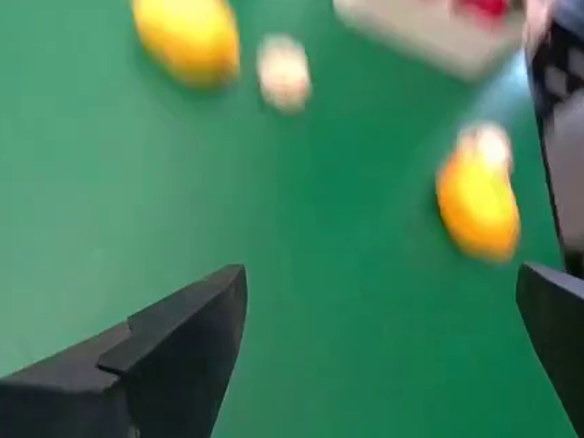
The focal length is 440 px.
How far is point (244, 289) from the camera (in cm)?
10.8
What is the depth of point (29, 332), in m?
0.198
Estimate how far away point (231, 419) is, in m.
0.223
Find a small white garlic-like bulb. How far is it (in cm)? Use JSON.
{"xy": [285, 75], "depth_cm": 30.8}
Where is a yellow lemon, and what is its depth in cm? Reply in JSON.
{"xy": [182, 12], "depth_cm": 26.5}
